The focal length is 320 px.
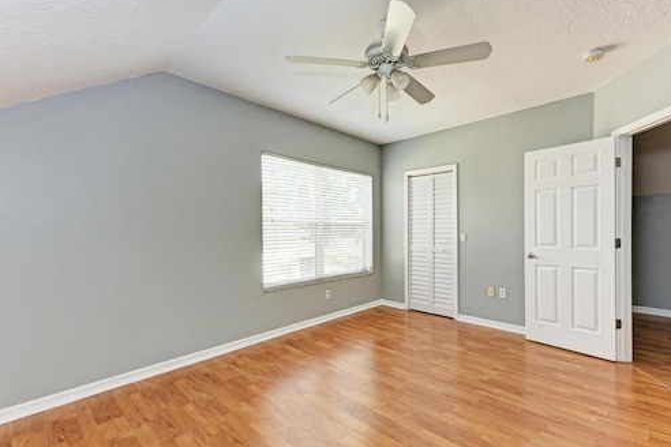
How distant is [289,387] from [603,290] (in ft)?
9.45

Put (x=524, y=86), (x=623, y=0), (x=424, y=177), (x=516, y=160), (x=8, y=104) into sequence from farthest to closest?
(x=424, y=177), (x=516, y=160), (x=524, y=86), (x=8, y=104), (x=623, y=0)

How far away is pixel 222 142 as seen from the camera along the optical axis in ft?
11.0

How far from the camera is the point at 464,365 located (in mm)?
2696

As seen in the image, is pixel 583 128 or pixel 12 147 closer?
pixel 12 147

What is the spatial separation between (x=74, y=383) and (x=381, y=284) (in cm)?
363

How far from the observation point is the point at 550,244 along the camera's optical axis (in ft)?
10.00

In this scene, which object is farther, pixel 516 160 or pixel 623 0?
pixel 516 160

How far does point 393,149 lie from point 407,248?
1562 mm

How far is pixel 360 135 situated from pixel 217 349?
3232mm

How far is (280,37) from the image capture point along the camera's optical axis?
90.0 inches

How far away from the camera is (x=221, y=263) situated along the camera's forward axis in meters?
3.33

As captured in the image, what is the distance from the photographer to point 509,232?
3576mm

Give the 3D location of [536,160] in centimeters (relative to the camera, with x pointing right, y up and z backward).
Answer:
(215, 67, -315)

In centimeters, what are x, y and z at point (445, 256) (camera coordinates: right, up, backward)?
(156, -47, -426)

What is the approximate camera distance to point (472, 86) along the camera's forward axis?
114 inches

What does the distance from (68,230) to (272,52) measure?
2001 mm

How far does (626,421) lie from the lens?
177 centimetres

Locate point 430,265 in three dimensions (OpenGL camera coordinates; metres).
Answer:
(1.39, -0.60, -4.42)

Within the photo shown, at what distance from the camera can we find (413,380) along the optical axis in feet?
8.19

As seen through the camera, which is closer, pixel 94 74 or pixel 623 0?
pixel 623 0

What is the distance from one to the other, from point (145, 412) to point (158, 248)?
4.16 ft

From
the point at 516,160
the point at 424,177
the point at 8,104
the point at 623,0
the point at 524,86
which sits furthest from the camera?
the point at 424,177
